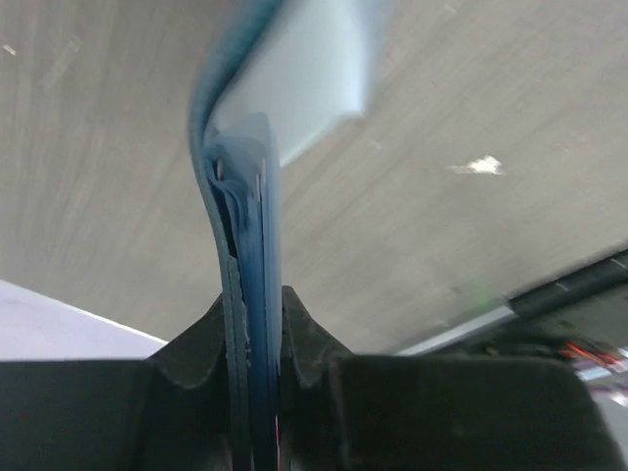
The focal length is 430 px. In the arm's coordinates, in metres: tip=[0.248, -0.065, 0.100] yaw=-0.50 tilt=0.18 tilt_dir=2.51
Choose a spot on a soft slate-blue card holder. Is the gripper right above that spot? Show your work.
Soft slate-blue card holder: at (241, 226)
Going straight down, the gripper lands at: (290, 143)
Offset right in the picture ≈ 0.003 m
Offset up in the picture ≈ 0.064 m (measured in the arm's xy plane; from this camera angle, the point appears below the landing spot)
Picture right, in the arm's axes = (cos(yaw), sin(yaw)) = (cos(-0.50), sin(-0.50)) = (0.878, -0.479)
Picture up, in the arm's axes = (-sin(yaw), cos(yaw)) = (0.479, 0.878)
Move = offset right * picture right + offset up * picture up = 0.003 * (0.878, -0.479) + 0.064 * (0.479, 0.878) = (0.033, 0.055) m
New position = tip + move = (0.248, -0.065) + (0.033, 0.055) = (0.281, -0.010) m
Length of the move = sqrt(0.033^2 + 0.055^2) = 0.064 m
Lined up (within 0.02 m)? 0.064 >= 0.02, so no
